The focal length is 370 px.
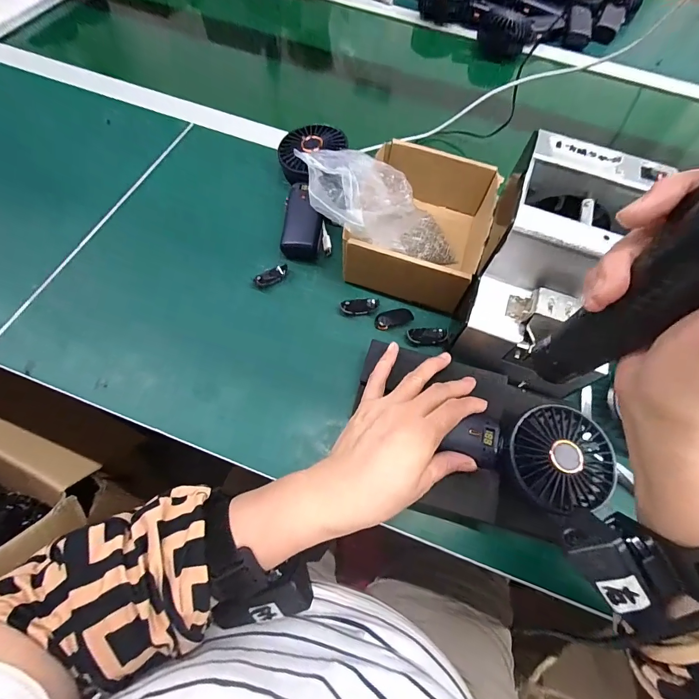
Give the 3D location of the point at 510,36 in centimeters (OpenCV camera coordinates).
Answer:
(28.6, -55.4, 65.3)

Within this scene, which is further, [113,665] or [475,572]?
[475,572]

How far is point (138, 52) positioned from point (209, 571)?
1.112 m

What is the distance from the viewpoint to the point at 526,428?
312 mm

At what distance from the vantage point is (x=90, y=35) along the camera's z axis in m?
0.764

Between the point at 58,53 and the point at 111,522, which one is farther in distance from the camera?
the point at 58,53

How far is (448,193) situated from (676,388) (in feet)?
1.198

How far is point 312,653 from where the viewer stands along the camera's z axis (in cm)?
26.5

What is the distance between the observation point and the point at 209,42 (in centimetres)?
93.0

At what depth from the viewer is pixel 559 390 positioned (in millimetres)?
365

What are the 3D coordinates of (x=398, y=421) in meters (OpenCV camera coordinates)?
(0.038, 0.056, 0.288)

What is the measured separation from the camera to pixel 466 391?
1.071ft

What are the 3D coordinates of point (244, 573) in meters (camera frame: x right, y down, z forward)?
(-0.071, 0.152, 0.250)

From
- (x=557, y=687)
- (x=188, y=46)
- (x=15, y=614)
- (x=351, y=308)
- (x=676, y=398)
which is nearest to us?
(x=676, y=398)

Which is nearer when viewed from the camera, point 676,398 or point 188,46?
point 676,398

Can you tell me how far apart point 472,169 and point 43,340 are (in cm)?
50.7

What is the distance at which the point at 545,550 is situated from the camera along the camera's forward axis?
12.12 inches

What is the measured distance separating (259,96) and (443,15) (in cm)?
62.5

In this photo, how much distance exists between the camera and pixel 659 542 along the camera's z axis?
0.203m

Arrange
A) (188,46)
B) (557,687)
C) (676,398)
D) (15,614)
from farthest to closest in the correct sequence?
(188,46)
(557,687)
(15,614)
(676,398)

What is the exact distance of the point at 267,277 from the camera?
42.0 centimetres

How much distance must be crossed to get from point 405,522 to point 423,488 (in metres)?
0.066

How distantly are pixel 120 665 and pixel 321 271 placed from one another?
0.372 m
